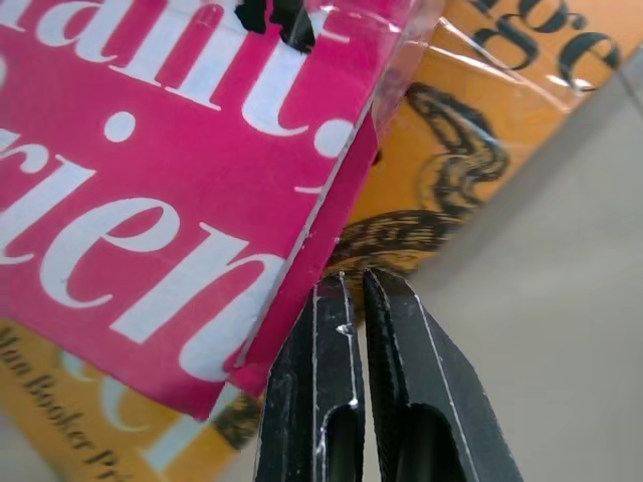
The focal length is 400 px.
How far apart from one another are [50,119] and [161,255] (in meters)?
0.051

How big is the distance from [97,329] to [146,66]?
6.7 centimetres

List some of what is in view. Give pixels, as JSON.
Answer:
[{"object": "yellow paperback", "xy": [473, 151]}]

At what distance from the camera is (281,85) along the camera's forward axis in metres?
0.094

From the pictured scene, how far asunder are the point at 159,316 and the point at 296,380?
0.041 metres

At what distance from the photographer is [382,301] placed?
0.256 ft

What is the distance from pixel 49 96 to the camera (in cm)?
10.6

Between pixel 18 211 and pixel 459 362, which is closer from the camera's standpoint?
pixel 459 362

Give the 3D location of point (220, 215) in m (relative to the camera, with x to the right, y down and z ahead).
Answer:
(-0.023, -0.006, 0.094)

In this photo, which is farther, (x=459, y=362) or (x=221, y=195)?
(x=221, y=195)

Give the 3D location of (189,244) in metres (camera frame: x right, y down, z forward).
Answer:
(-0.030, 0.001, 0.093)

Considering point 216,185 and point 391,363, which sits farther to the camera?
point 216,185

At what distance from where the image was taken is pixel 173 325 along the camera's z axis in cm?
8.8

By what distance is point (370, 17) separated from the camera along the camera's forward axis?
0.318 ft

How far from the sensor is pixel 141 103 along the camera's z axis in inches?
3.97

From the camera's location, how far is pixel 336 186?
0.323 ft

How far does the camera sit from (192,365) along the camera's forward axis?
86 mm
